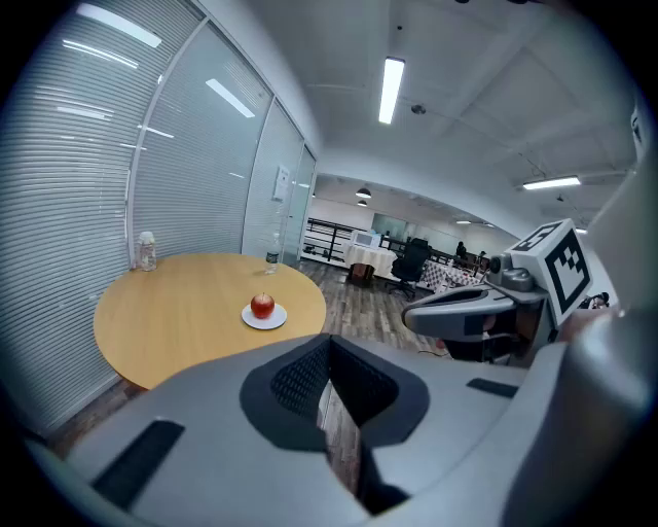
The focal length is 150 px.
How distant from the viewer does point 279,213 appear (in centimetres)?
219.0

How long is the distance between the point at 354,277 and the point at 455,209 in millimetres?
2833

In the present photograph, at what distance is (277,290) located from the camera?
27.27 inches

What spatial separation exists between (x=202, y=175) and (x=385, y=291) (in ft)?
9.985

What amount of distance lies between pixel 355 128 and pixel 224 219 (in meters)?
3.354

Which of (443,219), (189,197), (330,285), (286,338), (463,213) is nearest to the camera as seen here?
(286,338)

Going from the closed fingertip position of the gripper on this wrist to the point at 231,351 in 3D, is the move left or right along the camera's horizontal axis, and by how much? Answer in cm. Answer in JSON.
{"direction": "left", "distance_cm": 25.9}

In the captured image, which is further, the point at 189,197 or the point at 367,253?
the point at 367,253

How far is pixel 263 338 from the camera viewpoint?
1.343ft

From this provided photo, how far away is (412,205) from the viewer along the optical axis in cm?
422.5

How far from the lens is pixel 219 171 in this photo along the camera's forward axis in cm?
98.0

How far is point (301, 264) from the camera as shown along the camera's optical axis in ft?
11.234

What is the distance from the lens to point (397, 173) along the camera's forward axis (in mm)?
2859

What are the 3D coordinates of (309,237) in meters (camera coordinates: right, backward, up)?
(-0.458, -3.859, 0.634)

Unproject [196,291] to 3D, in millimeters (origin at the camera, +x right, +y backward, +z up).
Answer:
(-533, -515, -120)

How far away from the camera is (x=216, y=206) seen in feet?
3.537

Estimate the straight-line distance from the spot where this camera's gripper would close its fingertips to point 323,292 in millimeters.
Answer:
2271

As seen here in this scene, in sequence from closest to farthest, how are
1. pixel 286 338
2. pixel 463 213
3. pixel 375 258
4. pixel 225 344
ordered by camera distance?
pixel 225 344 → pixel 286 338 → pixel 375 258 → pixel 463 213

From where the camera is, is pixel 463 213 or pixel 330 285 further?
pixel 463 213

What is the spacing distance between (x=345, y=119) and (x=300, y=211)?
2365 millimetres

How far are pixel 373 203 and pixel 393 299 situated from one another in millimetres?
3085

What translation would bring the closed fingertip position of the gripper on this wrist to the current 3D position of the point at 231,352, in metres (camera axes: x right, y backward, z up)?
(-0.257, -0.222, -0.181)

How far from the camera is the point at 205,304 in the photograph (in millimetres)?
467

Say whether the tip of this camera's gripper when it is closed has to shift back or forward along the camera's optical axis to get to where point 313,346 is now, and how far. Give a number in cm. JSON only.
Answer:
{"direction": "back", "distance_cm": 2.2}

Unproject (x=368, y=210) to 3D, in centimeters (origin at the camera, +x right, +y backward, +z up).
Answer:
(123.7, -453.9, 159.2)

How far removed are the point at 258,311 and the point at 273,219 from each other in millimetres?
1893
